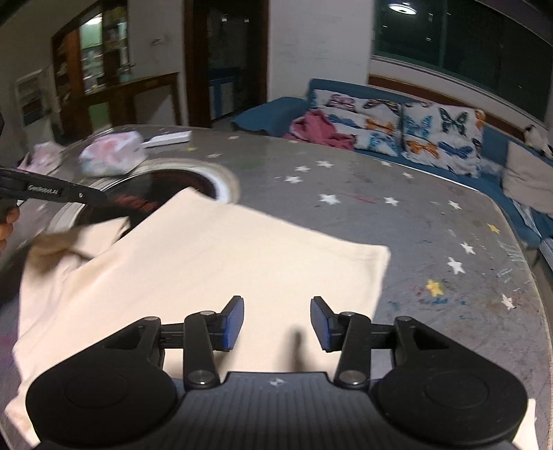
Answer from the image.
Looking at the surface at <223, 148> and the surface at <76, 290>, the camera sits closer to the surface at <76, 290>.
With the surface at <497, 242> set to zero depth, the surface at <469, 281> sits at -5.8 cm.
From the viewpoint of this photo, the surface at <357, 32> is 131.9 cm away.
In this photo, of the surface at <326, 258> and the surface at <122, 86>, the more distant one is the surface at <122, 86>.
